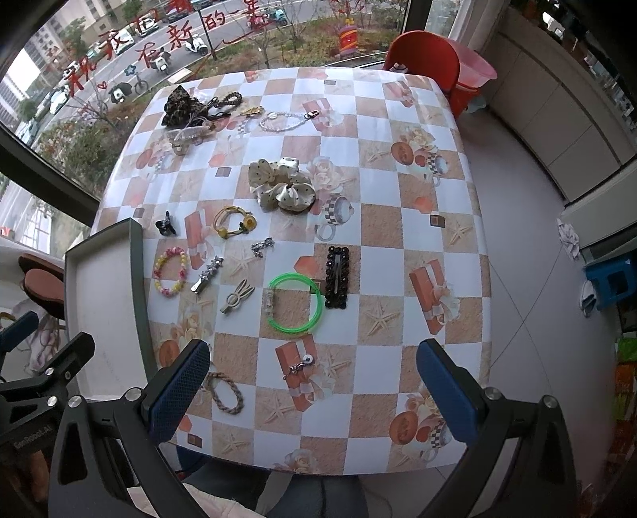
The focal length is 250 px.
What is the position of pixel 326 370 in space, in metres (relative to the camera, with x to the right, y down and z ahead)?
(0.018, 0.126, 0.297)

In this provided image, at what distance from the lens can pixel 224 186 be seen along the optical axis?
0.359 m

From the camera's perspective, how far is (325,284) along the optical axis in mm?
321

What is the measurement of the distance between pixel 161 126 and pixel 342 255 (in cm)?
49.5

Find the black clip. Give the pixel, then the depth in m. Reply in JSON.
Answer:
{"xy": [337, 276], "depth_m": 0.317}

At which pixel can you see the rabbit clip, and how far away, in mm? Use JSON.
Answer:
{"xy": [236, 300], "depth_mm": 319}

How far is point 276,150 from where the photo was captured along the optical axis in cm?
37.2

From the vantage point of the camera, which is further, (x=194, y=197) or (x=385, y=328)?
(x=194, y=197)

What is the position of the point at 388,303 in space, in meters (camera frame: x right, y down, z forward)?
(0.102, 0.041, 0.314)

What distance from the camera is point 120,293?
0.320m

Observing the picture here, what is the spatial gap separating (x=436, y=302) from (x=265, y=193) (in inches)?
11.06

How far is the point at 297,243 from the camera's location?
1.098ft

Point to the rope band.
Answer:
[223, 393]

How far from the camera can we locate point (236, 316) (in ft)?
1.035

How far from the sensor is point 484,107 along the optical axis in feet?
3.544

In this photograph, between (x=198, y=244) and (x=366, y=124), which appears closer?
(x=198, y=244)

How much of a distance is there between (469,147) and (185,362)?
147.7 centimetres

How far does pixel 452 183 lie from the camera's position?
1.129ft

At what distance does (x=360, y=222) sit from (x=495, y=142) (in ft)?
4.739

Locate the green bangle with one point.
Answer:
[294,302]

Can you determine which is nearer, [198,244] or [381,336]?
[381,336]
